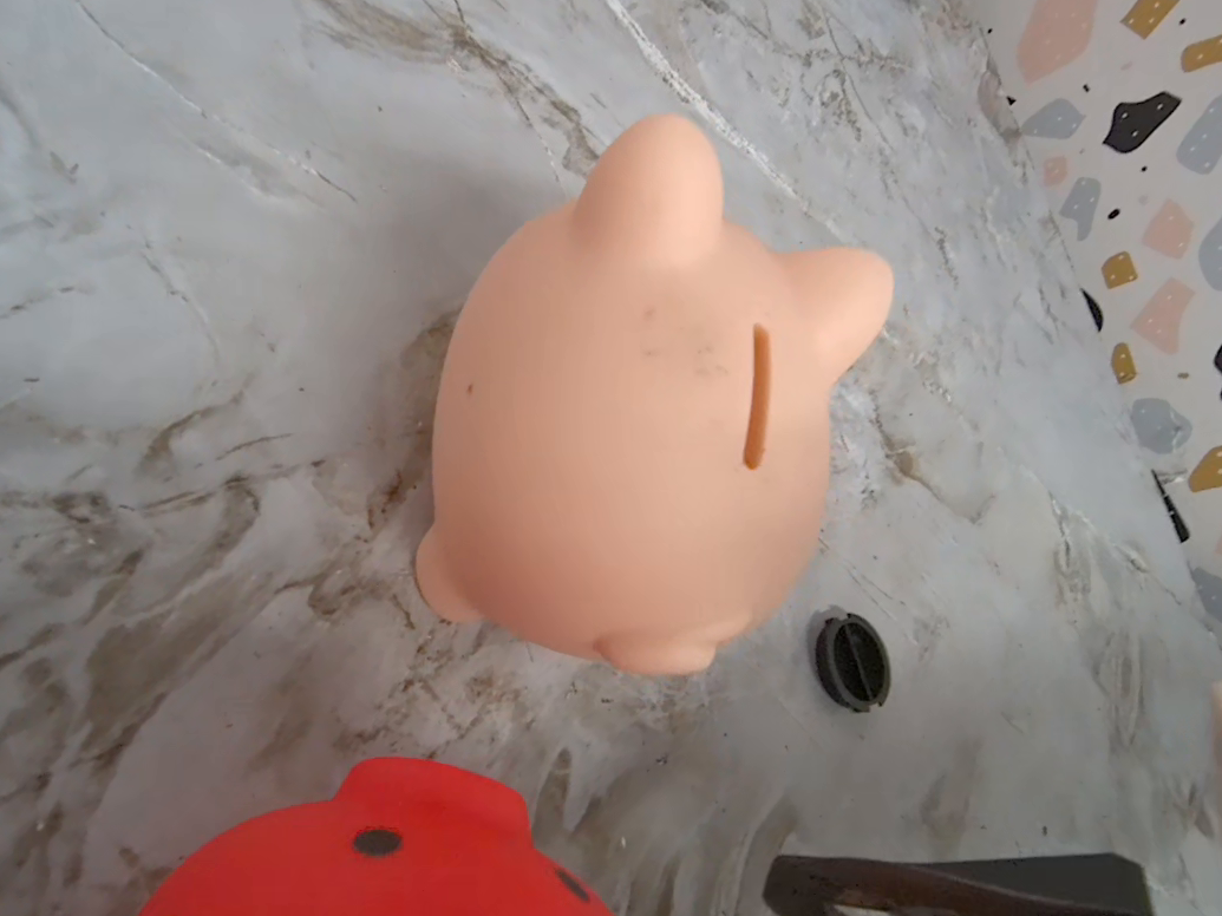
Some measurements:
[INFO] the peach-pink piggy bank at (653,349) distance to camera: 16.4 centimeters
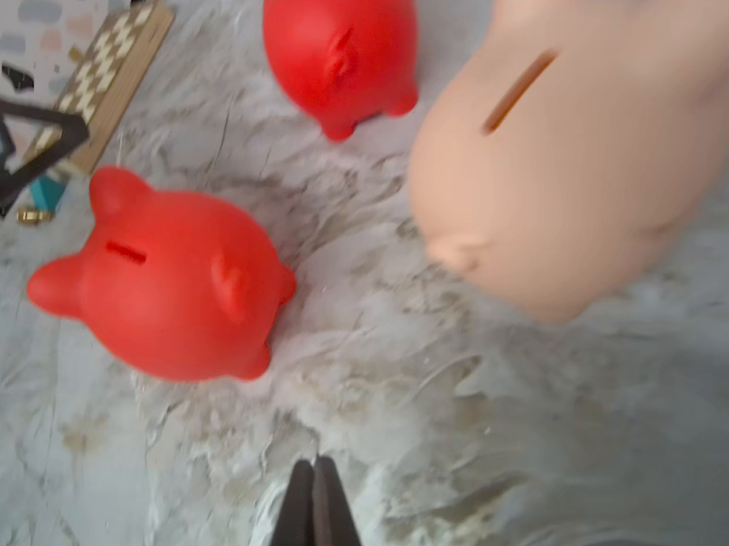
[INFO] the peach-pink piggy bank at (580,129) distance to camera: 11.6 centimeters
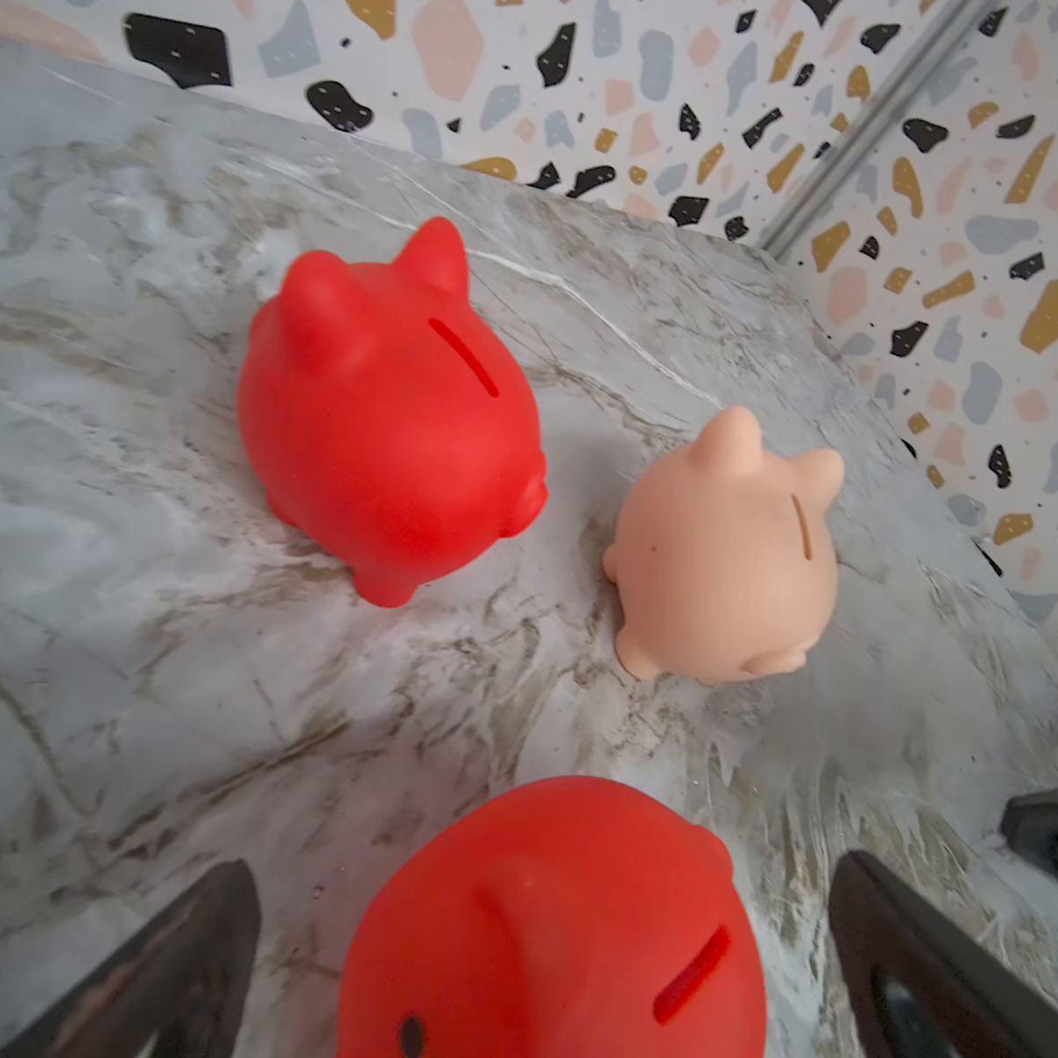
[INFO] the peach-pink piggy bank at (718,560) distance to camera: 25.5 centimeters
